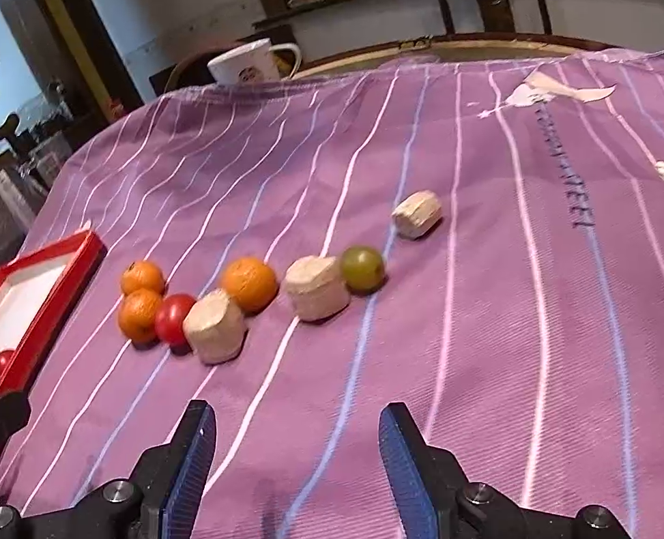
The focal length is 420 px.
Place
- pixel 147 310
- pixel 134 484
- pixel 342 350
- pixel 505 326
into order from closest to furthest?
pixel 134 484
pixel 505 326
pixel 342 350
pixel 147 310

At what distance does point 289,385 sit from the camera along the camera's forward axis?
0.662ft

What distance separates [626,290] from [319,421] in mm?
172

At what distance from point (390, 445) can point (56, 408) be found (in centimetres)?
24.7

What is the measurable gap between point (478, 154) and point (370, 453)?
9.63 inches

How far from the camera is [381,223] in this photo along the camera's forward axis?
28.4 cm

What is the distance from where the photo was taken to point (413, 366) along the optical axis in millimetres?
191

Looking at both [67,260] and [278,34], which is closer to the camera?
[67,260]

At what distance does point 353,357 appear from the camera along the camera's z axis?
205 mm

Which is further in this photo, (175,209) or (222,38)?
(222,38)

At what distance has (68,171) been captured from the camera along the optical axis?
55.4 cm

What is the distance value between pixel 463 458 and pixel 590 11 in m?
1.674

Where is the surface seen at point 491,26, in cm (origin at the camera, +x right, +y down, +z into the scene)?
(56.6, -84.6, 120.9)

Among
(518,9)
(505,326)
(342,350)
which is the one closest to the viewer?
(505,326)

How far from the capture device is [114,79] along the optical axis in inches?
63.26

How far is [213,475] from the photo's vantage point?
6.61 inches

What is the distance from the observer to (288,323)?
237 mm

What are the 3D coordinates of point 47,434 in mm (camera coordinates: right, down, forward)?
(-189, 108, 217)

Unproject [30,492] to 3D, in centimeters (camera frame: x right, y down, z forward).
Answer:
(-18.5, 13.6, 18.2)

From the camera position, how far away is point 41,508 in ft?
0.560

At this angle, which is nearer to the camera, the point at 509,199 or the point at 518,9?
the point at 509,199

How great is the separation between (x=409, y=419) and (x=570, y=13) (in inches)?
65.64

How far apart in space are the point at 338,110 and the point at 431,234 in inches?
10.39
